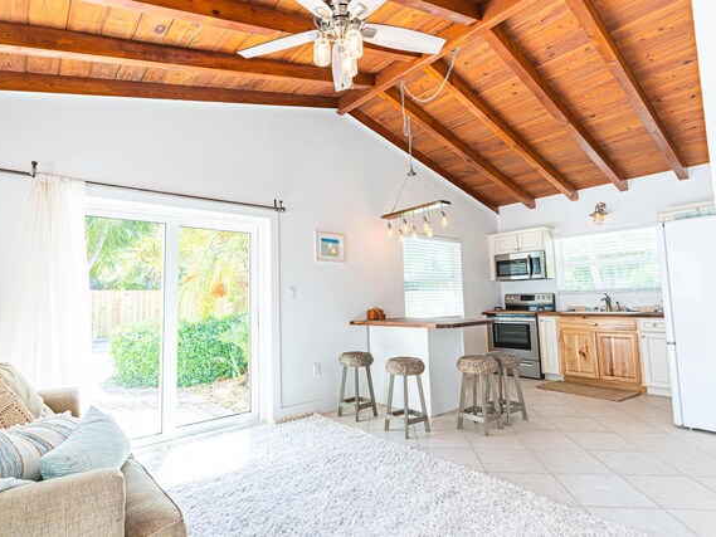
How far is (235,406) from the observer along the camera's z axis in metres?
3.88

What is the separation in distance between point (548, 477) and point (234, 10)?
12.1ft

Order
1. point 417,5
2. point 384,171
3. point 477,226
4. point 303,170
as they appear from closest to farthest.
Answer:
point 417,5 < point 303,170 < point 384,171 < point 477,226

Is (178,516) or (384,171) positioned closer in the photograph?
(178,516)

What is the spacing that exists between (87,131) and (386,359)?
3422 millimetres

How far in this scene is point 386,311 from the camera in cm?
498

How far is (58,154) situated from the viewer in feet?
9.75

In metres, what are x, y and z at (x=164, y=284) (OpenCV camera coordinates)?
(-1.71, 0.14, 3.49)

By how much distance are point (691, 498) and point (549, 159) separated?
396cm

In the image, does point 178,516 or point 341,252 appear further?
point 341,252

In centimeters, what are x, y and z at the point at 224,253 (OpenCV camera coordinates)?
(-131, -15, 391)

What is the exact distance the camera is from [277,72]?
3.51 metres

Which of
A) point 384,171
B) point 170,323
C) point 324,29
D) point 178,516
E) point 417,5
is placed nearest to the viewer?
point 178,516

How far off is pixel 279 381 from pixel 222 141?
2.41 metres

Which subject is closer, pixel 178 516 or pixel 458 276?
pixel 178 516

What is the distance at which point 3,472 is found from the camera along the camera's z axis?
119 cm

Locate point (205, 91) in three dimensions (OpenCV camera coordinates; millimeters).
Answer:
(-1430, -1661, 3723)

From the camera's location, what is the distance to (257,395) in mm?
3977

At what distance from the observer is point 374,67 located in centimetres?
401

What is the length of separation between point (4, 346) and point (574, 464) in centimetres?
396

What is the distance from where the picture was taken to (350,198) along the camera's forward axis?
15.6 feet

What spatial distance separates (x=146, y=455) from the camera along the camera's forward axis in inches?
121

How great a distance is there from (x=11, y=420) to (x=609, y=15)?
15.0 feet
